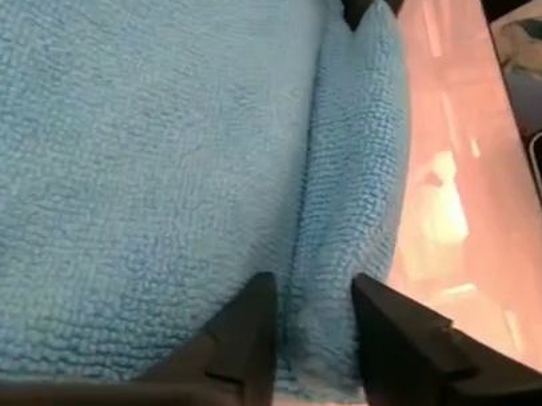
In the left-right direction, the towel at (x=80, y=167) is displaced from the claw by 52 millimetres to the left.
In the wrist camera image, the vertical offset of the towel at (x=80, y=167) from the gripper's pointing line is 35 millimetres up.
